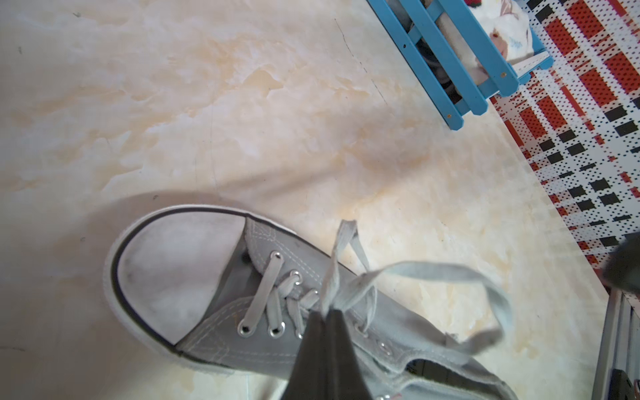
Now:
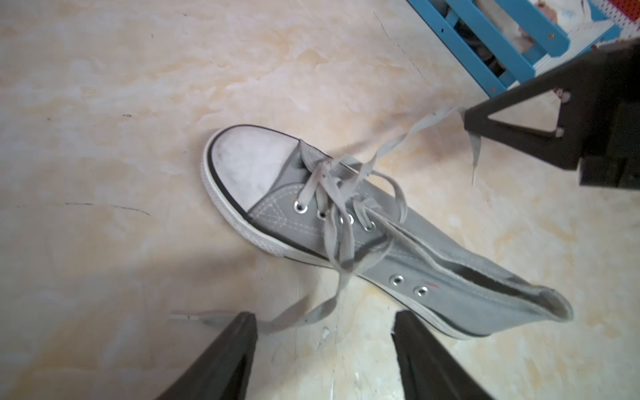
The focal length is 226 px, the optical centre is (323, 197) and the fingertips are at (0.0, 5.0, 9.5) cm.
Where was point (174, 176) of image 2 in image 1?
[66, 280]
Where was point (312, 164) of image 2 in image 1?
[262, 261]
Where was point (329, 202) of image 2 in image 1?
[282, 313]
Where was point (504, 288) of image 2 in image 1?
[461, 380]
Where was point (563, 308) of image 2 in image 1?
[509, 397]
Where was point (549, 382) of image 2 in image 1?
out of view
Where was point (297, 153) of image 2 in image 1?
[242, 246]
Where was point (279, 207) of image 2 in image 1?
[219, 335]
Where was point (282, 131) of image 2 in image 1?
[224, 198]
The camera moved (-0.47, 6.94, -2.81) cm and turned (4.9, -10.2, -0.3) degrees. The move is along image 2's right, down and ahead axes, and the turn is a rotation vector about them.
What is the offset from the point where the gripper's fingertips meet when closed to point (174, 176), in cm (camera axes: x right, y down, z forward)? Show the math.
Match in image 1: (66, 280)
Lens distortion: small
Without the rotation = (66, 280) rotated by (-4.9, 10.2, 0.3) degrees = (137, 286)
Disparity in y = 286 - 176 = 110 px
Pixels from centre = 286 - 197 = 89 px
Depth = (focal length * move down - pixels from centre * move ahead) / disparity = (226 * 6.94 - 89 * (-2.81)) / 110 = (1568.44 - (-250.09)) / 110 = 1818.53 / 110 = 16.5 cm
Right of the camera: about -11.0 cm
Down from the camera: about -1.4 cm
Offset = (right, down, depth) - fingertips = (-11.0, -1.4, 16.5) - (0.0, 5.0, 9.5) = (-11.0, -6.4, 7.0) cm
Between the fingers? no
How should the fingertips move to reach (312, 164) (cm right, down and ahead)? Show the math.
Match in image 1: (262, 261)
Lens distortion: small
Without the rotation = (262, 261) rotated by (-4.9, 10.2, 0.3) degrees = (302, 280)
Disparity in y = 280 - 164 = 116 px
Pixels from centre = 280 - 197 = 83 px
Depth = (focal length * move down - pixels from centre * move ahead) / disparity = (226 * 6.94 - 83 * (-2.81)) / 116 = (1568.44 - (-233.23)) / 116 = 1801.67 / 116 = 15.5 cm
Right of the camera: about -0.8 cm
Down from the camera: about -2.1 cm
Offset = (right, down, depth) - fingertips = (-0.8, -2.1, 15.5) - (0.0, 5.0, 9.5) = (-0.8, -7.1, 6.0) cm
Between the fingers? no
